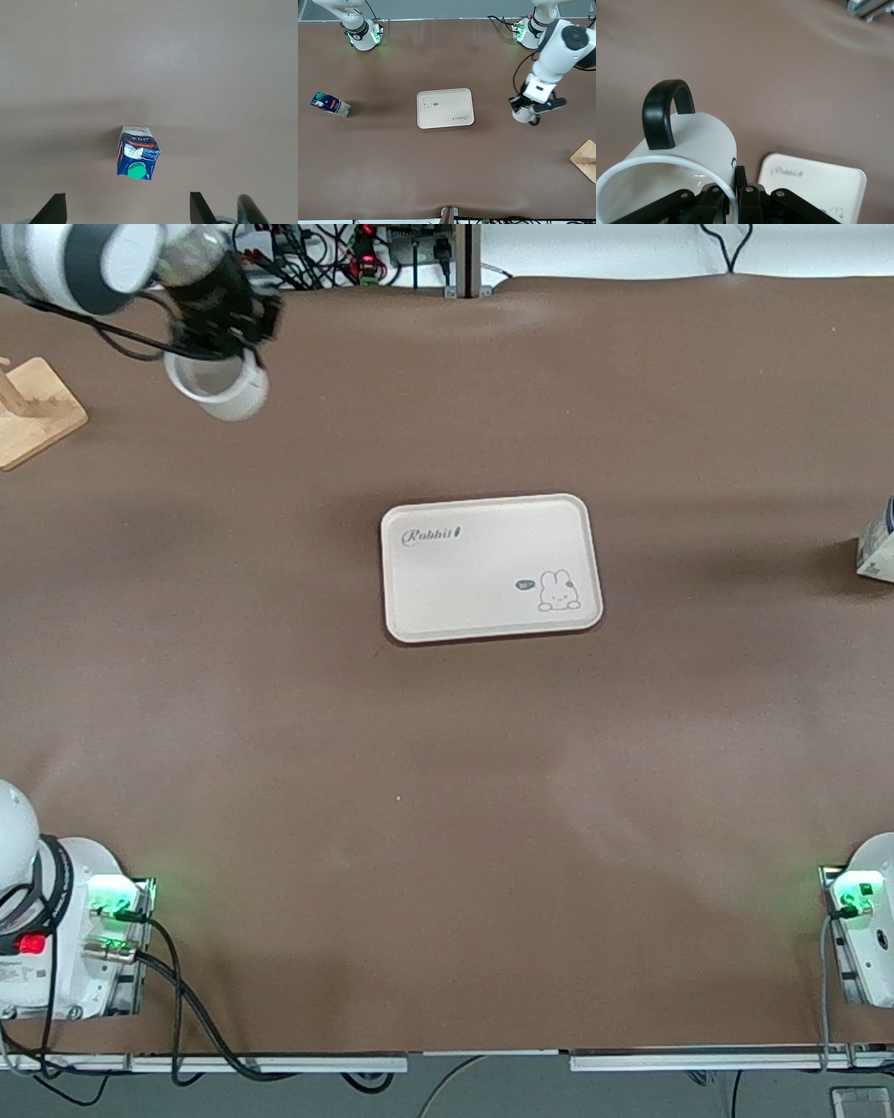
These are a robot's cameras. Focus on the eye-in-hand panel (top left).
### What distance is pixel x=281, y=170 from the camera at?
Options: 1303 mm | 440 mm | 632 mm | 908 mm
632 mm

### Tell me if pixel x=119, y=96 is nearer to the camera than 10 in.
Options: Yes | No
No

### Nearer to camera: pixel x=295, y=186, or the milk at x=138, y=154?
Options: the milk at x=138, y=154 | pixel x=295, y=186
the milk at x=138, y=154

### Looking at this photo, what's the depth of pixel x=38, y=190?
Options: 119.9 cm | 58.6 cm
58.6 cm

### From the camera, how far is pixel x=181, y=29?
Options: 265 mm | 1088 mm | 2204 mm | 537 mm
537 mm

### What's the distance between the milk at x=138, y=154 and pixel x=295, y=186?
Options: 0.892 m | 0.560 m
0.560 m

